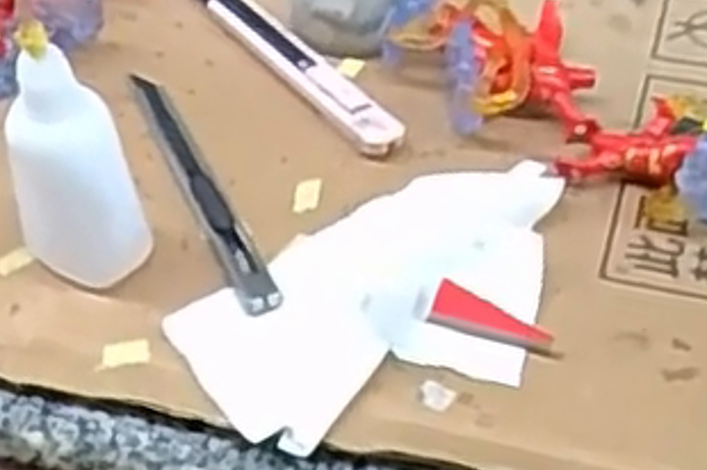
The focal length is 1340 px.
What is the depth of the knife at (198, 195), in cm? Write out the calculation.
Opposite edges: (149, 79), (266, 314)
Actual size across the line of sight ≈ 8.8 cm
Size in pixels = √((266 − 149)² + (314 − 79)²) = 263 px
Depth = focal length × actual size / size in pixels = 1340 × 8.8 / 263 = 44.8 cm
